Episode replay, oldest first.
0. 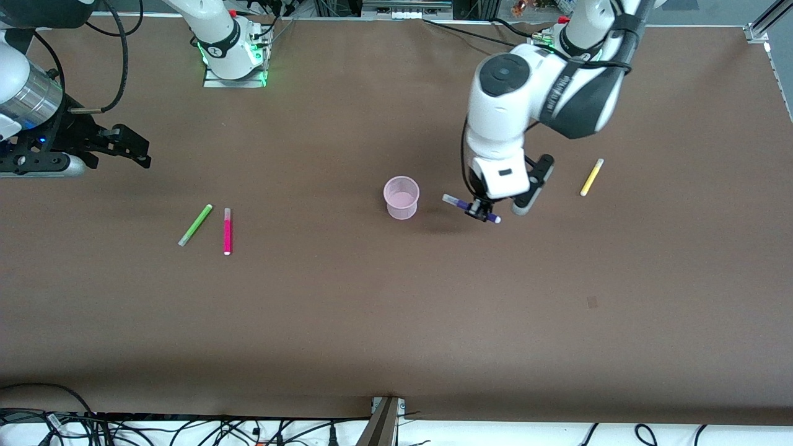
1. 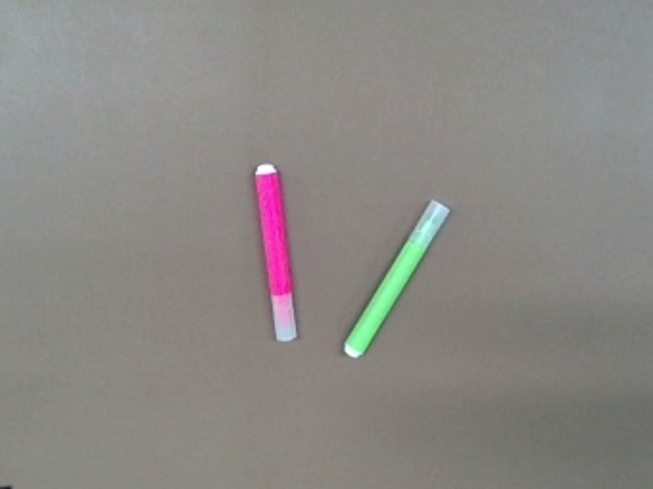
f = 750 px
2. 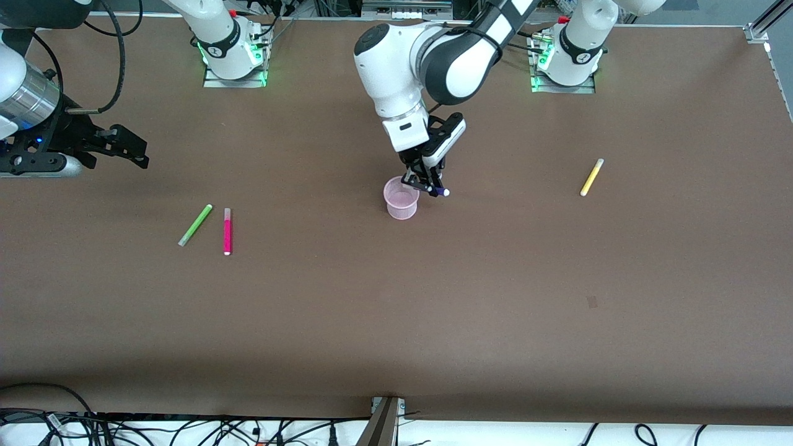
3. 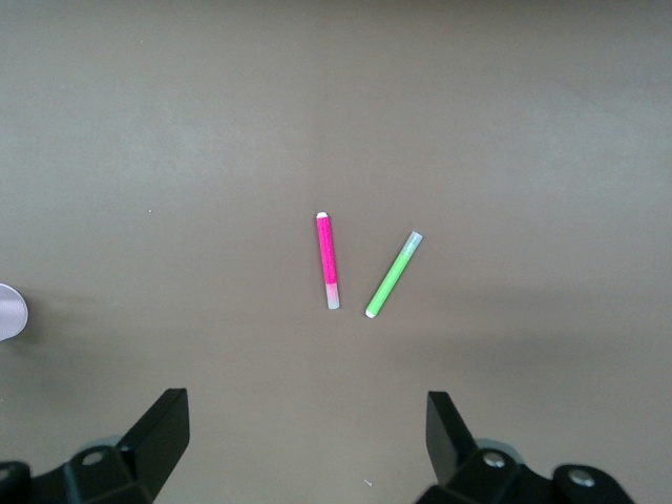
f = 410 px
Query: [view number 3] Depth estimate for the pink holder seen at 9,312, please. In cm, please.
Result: 55.6 cm
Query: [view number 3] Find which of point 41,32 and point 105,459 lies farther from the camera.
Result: point 41,32
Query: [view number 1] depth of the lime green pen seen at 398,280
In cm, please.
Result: 55.8 cm
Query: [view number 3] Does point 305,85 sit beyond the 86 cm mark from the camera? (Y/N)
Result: N
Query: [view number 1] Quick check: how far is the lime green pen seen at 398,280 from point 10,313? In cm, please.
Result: 29.8 cm
